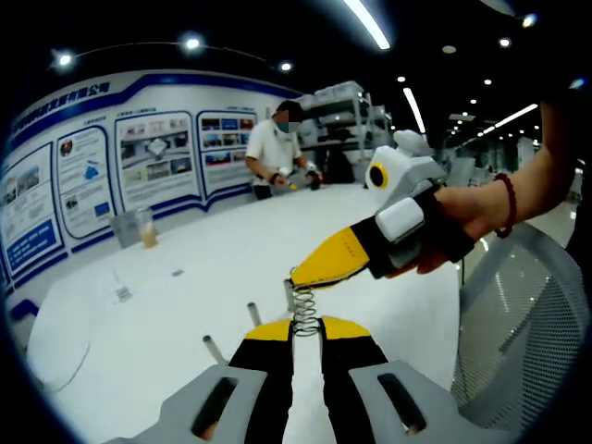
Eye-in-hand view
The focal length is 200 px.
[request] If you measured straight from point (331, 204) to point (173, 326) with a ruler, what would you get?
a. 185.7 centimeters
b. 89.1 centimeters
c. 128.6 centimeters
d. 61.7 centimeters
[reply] b
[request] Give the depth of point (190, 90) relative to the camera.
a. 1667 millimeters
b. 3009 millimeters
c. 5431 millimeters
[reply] a
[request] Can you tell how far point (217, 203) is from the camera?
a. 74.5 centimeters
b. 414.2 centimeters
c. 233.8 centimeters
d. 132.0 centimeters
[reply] c
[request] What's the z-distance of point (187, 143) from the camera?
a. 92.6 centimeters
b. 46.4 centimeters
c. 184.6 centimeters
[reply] c
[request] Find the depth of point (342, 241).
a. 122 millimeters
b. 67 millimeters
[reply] a
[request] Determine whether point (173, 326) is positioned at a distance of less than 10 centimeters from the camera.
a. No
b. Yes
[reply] a
